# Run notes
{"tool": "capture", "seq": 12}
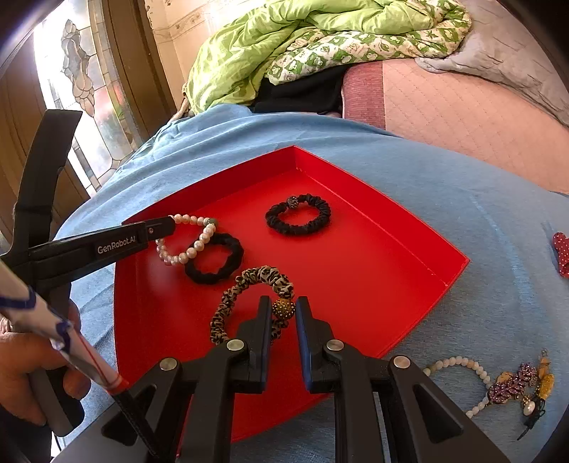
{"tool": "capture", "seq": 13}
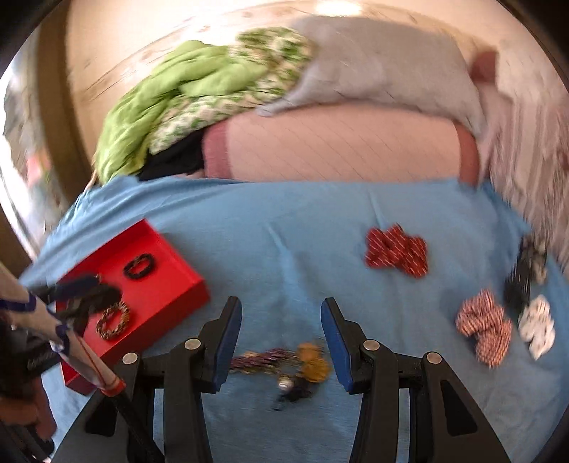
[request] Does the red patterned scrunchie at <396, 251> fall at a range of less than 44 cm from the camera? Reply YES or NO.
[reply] YES
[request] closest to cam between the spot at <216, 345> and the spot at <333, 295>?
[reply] spot at <216, 345>
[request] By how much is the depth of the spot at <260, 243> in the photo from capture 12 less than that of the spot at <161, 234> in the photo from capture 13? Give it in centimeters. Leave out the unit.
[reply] 18.1
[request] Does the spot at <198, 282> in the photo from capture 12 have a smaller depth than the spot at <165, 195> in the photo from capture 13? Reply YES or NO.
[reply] YES
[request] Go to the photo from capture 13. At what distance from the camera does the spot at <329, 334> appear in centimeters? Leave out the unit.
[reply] 9.8
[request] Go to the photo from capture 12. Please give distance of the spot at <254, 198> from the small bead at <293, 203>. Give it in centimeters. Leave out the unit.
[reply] 5.2
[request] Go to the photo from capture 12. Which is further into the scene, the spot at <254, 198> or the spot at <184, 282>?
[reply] spot at <254, 198>
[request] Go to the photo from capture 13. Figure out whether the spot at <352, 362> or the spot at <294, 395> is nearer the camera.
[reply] spot at <352, 362>
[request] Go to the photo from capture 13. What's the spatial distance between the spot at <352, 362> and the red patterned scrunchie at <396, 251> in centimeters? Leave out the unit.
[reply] 20.7
